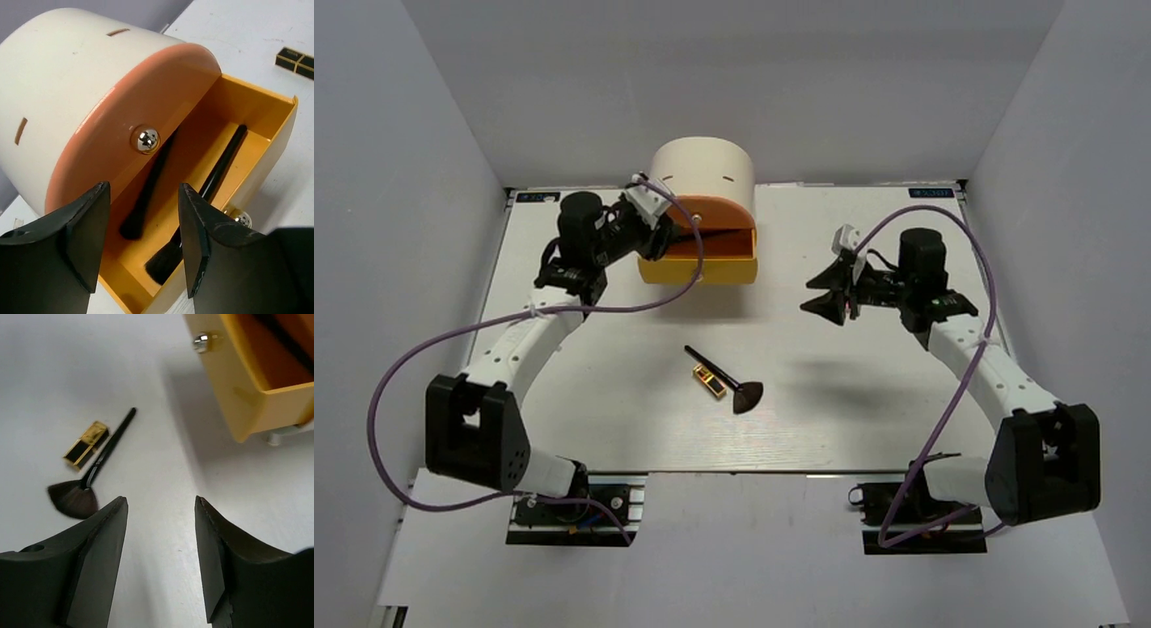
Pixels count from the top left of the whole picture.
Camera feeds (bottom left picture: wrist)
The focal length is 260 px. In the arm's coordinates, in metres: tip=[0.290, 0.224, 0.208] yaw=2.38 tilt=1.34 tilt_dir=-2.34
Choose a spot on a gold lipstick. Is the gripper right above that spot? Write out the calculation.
Gold lipstick: at (86, 443)
Where the gripper would land: (158, 554)
Offset right in the picture ≈ -0.106 m
Offset up in the picture ≈ 0.145 m
Picture right, in the arm's axes = (cos(yaw), sin(yaw)) = (cos(2.38), sin(2.38)) = (-0.724, 0.690)
Picture up, in the arm's axes = (-sin(yaw), cos(yaw)) = (-0.690, -0.724)
Move = offset right × picture right + offset up × picture up = -0.106 × (-0.724, 0.690) + 0.145 × (-0.690, -0.724) = (-0.023, -0.178) m
Target = tip + move = (0.290, 0.224) + (-0.023, -0.178) = (0.267, 0.046) m
Distance to move = √((-0.023)² + (-0.178)²) = 0.179 m
Lined up (within 0.02 m)? 0.179 ≥ 0.02, so no
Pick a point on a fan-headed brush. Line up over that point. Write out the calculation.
Fan-headed brush: at (96, 467)
Where the gripper would land: (158, 554)
Offset right in the picture ≈ -0.091 m
Offset up in the picture ≈ 0.115 m
Picture right, in the arm's axes = (cos(yaw), sin(yaw)) = (cos(2.38), sin(2.38)) = (-0.724, 0.690)
Picture up, in the arm's axes = (-sin(yaw), cos(yaw)) = (-0.690, -0.724)
Move = offset right × picture right + offset up × picture up = -0.091 × (-0.724, 0.690) + 0.115 × (-0.690, -0.724) = (-0.013, -0.146) m
Target = tip + move = (0.290, 0.224) + (-0.013, -0.146) = (0.277, 0.078) m
Distance to move = √((-0.013)² + (-0.146)²) = 0.147 m
Lined up to begin with (within 0.02 m)? 0.147 ≥ 0.02, so no
